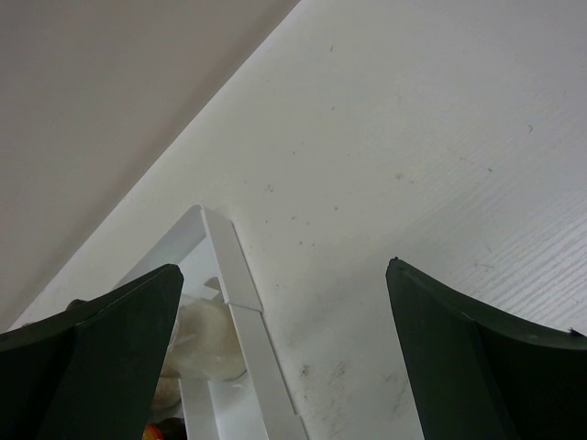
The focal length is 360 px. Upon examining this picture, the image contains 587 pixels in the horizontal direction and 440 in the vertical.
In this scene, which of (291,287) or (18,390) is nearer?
(18,390)

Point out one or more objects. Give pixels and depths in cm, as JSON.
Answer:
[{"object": "whitish bottle", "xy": [206, 339], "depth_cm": 26.8}]

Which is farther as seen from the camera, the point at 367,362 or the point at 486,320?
the point at 367,362

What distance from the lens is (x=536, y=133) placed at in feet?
0.785

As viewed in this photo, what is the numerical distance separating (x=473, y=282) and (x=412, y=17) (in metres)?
0.268

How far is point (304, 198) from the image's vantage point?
1.141ft

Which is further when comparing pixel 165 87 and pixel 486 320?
pixel 165 87

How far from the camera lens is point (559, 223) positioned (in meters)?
0.212

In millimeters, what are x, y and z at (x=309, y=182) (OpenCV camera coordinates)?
(14, -39, 352)

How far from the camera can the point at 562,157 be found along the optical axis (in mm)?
224

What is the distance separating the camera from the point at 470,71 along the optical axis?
0.945ft

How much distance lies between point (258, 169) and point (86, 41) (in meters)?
0.285

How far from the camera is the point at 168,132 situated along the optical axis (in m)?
0.586

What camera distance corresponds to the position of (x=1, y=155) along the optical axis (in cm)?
51.3

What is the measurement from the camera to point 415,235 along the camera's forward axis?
0.265 meters

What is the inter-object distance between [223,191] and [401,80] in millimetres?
232

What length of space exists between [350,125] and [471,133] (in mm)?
115

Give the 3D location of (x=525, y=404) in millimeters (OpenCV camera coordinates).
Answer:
(39, 31, 60)
